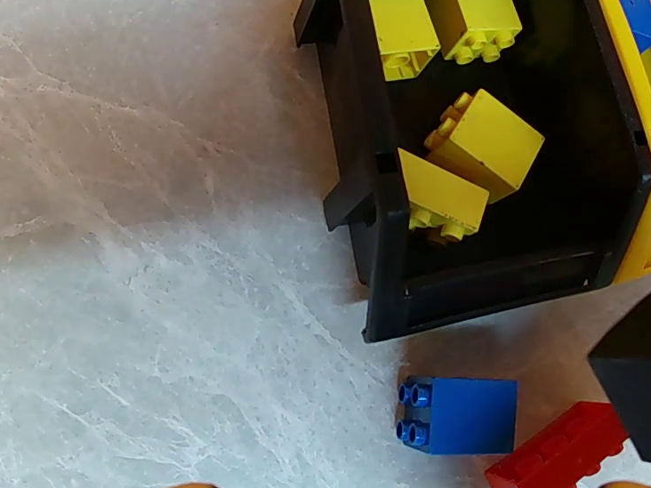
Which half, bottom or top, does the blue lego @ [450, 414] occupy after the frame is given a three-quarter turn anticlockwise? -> Bottom
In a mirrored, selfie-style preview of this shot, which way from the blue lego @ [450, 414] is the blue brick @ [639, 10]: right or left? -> Left
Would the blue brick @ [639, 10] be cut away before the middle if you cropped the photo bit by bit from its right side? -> Yes
